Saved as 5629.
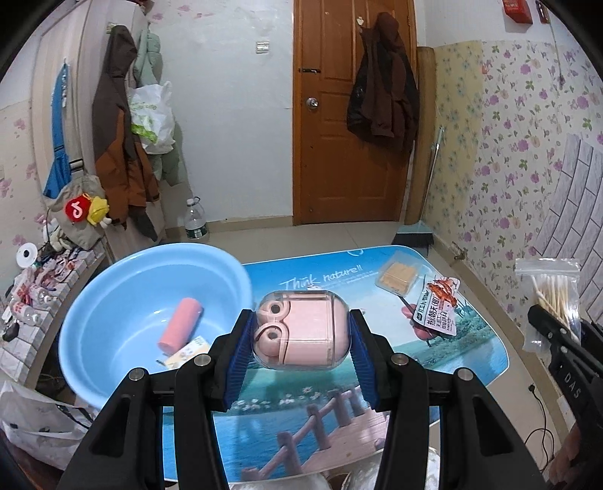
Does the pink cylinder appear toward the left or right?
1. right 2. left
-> 2.
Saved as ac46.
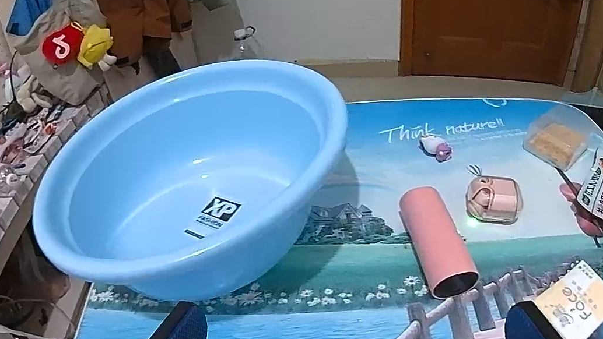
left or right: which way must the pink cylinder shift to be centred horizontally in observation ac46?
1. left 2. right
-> 1.
